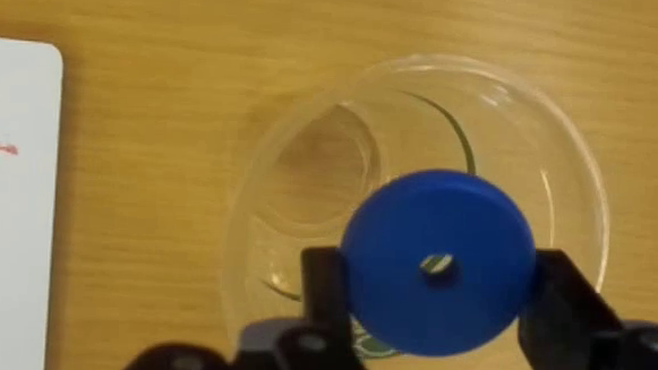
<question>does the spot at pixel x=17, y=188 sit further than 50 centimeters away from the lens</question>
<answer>no</answer>
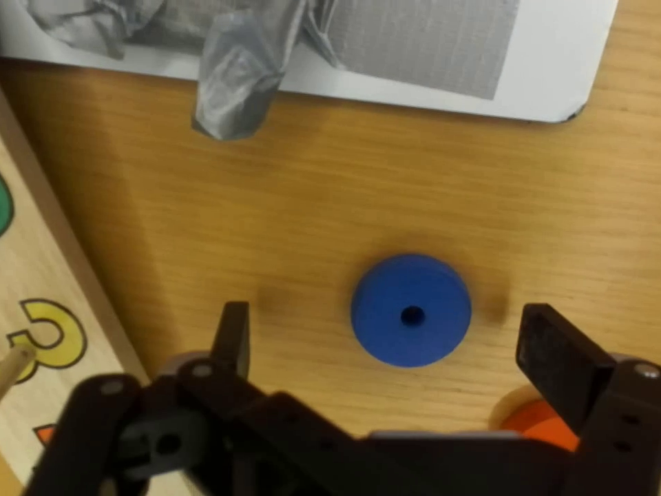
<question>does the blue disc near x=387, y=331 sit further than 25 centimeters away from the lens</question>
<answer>no</answer>
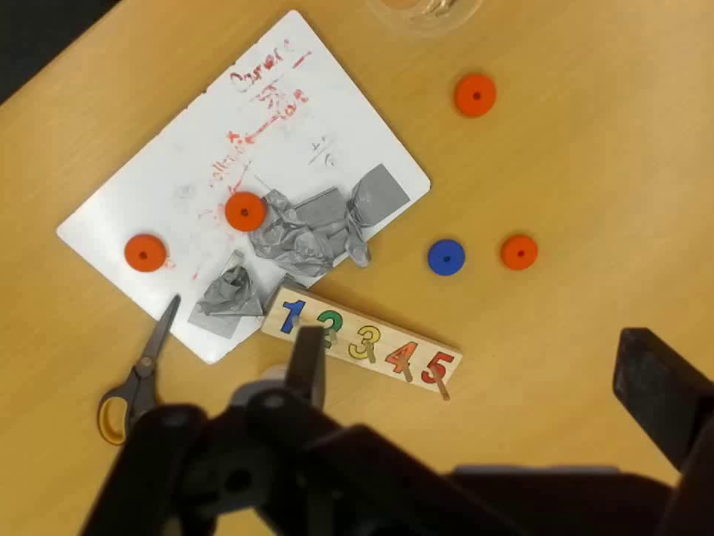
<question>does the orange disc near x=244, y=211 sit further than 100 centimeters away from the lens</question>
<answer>no</answer>
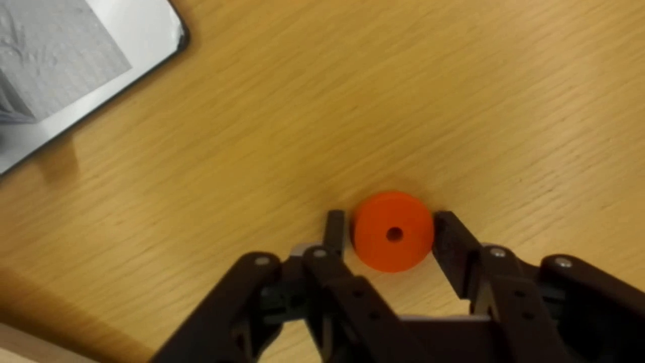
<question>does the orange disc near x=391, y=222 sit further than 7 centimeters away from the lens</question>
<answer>yes</answer>
